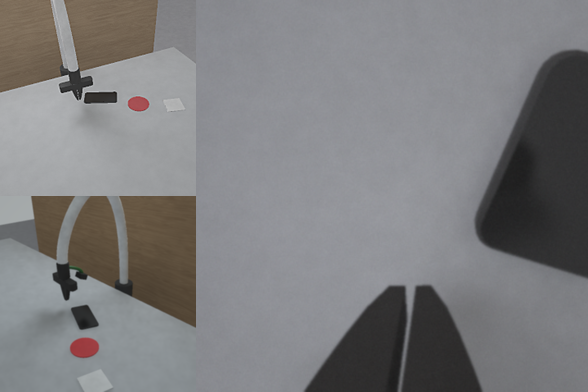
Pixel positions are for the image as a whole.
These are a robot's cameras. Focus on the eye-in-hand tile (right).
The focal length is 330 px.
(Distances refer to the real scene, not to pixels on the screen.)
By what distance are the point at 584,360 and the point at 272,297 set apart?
0.154m

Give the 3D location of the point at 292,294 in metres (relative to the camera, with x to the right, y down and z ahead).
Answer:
(-0.043, 0.044, 0.157)

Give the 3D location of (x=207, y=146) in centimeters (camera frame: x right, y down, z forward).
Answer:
(-6.6, -1.8, 13.4)

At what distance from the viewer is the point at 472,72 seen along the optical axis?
10.9 centimetres

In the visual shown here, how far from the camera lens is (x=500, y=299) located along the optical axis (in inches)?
5.66

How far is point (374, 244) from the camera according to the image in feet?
0.462

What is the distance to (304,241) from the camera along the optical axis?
14.5 centimetres

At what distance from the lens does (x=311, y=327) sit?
0.164 m

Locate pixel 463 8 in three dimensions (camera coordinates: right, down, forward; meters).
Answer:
(0.023, -0.060, 0.102)

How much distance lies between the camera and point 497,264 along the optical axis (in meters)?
0.137

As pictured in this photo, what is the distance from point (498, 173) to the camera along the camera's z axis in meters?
0.114

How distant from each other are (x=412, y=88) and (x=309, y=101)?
36mm

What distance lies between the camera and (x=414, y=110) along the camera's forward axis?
0.383 feet

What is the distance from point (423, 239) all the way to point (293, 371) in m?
0.103

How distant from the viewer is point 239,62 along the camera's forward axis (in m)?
0.120
